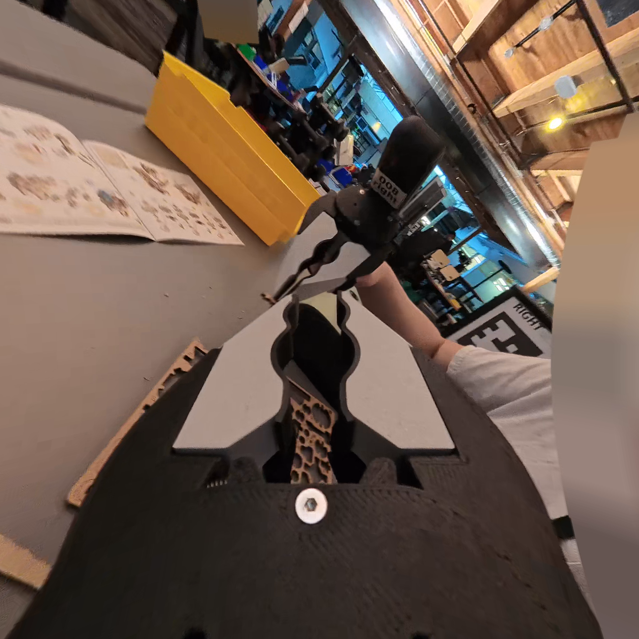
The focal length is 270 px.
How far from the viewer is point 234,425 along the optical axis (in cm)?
6.9

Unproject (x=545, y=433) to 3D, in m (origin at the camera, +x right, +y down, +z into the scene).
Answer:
(0.246, 0.124, 0.291)

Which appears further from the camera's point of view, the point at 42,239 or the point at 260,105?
the point at 260,105

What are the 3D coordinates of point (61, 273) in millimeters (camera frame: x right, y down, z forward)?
(-189, -34, 196)

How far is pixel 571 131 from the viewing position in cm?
401.7

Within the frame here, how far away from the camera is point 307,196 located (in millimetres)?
617

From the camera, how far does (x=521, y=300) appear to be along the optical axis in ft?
2.40

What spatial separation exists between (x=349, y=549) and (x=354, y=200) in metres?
0.28

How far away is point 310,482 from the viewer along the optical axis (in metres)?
0.24

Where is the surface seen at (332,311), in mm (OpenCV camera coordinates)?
(27, -15, 529)

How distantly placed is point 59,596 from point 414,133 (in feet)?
0.90

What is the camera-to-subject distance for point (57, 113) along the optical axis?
0.30 metres

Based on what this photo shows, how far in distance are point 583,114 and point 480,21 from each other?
1803 millimetres

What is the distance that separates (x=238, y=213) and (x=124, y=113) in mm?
206

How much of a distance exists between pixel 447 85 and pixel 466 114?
59.2 cm

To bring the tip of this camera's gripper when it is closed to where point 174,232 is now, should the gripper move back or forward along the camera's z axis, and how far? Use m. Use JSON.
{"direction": "forward", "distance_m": 0.160}

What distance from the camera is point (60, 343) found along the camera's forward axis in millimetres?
170

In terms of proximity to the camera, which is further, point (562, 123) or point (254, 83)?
point (562, 123)

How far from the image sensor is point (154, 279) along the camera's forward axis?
25.6cm

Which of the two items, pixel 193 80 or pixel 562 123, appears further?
pixel 562 123

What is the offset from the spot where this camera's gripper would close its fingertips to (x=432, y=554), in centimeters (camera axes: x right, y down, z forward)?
(1.9, 5.3, -10.9)

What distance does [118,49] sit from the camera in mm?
2399

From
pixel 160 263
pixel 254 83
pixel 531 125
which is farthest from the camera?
pixel 531 125

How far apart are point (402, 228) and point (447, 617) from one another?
1967mm

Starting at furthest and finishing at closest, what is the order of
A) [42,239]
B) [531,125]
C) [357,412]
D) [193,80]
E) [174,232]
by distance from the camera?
[531,125] > [193,80] > [174,232] > [42,239] > [357,412]

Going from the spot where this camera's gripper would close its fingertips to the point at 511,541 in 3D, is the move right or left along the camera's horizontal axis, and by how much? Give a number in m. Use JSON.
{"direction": "right", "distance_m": 0.035}

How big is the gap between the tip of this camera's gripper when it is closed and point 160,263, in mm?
207
